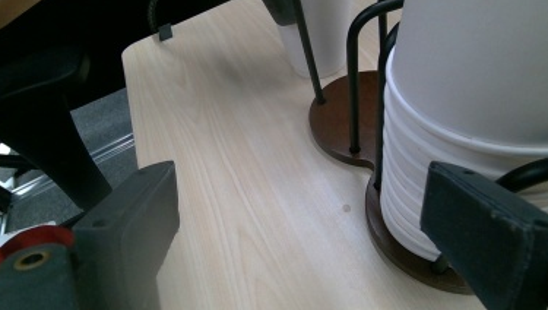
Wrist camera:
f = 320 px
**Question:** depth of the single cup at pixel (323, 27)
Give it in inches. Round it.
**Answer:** 11 inches

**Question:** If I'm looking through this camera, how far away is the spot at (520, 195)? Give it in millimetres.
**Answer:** 114 millimetres

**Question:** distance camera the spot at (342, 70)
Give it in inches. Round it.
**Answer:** 13 inches

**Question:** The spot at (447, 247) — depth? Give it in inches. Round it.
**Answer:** 3 inches

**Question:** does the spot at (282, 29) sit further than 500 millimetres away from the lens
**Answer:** No

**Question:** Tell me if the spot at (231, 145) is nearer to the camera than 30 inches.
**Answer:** Yes

